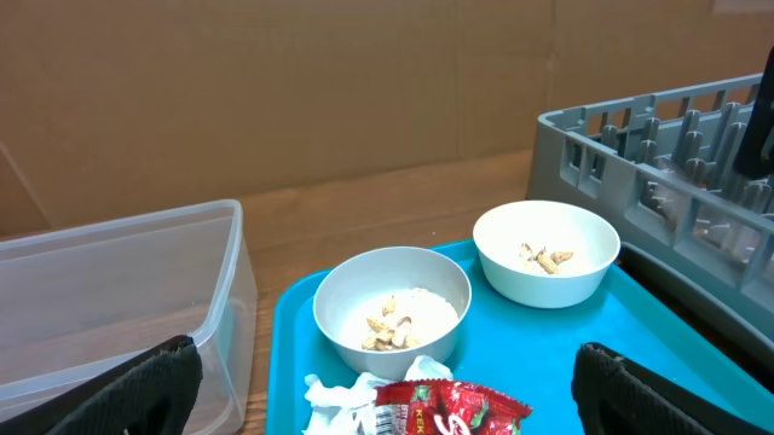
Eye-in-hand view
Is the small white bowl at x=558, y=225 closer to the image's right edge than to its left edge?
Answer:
yes
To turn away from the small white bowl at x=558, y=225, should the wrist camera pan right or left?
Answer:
left
